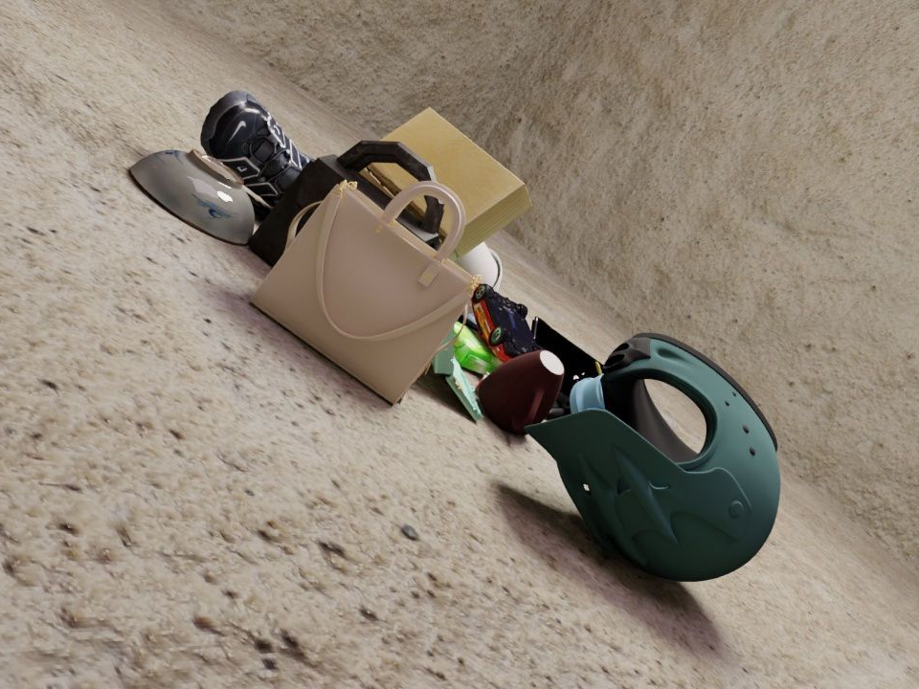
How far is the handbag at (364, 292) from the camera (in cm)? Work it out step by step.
Edges: (443, 184), (321, 353)
Actual size ≈ 20.4 cm
Size in the image = √((443 - 321)² + (353 - 184)²) = 208 px
Focal length ≈ 880 px
Distance from the camera = focal length · actual size / size in the image = 880 · 20.4 / 208 = 86.3 cm
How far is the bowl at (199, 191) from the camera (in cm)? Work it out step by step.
Edges: (133, 164), (253, 232)
Actual size ≈ 15.5 cm
Size in the image = √((253 - 133)² + (232 - 164)²) = 138 px
Distance from the camera = focal length · actual size / size in the image = 880 · 15.5 / 138 = 98.8 cm
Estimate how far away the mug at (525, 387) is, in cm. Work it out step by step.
Edges: (487, 418), (560, 360)
Actual size ≈ 11.0 cm
Size in the image = √((560 - 487)² + (418 - 360)²) = 93 px
Distance from the camera = focal length · actual size / size in the image = 880 · 11.0 / 93 = 104.1 cm
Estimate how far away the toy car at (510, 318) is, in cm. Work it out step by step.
Edges: (481, 283), (509, 360)
Actual size ≈ 11.5 cm
Size in the image = √((509 - 481)² + (360 - 283)²) = 82 px
Distance from the camera = focal length · actual size / size in the image = 880 · 11.5 / 82 = 123.4 cm
